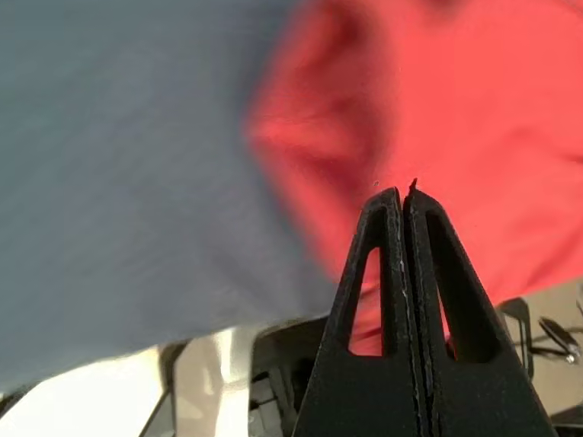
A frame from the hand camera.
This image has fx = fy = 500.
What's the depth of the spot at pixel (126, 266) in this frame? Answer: The camera is 8.4 in from the spot at pixel (126, 266).
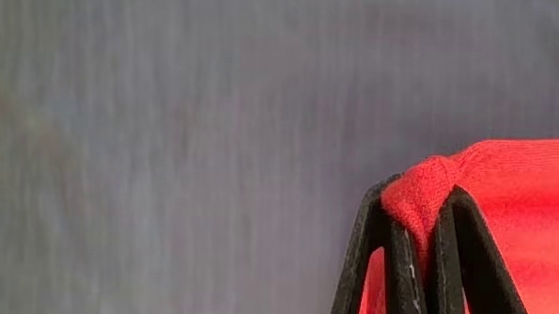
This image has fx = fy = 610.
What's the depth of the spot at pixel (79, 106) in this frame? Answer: The camera is 7.5 in from the spot at pixel (79, 106).
